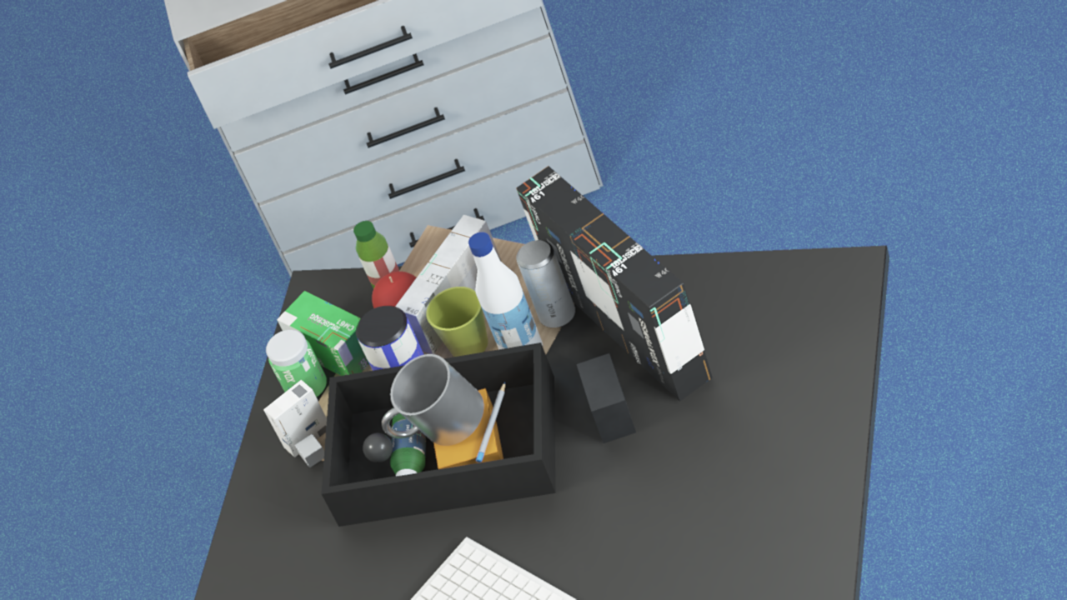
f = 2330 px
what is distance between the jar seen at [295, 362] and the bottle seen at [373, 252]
Straight-line distance, the jar seen at [295, 362] to the bottle seen at [373, 252]: 0.21 meters.

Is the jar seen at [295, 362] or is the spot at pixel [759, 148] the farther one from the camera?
Of the two, the jar seen at [295, 362] and the spot at pixel [759, 148], the farther is the spot at pixel [759, 148].

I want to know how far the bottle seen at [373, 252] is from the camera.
Along the camera's viewing axis, the bottle seen at [373, 252] is 3.33 meters out.

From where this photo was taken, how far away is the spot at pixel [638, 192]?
The z-distance from the camera to the spot at pixel [638, 192] is 4.58 meters.

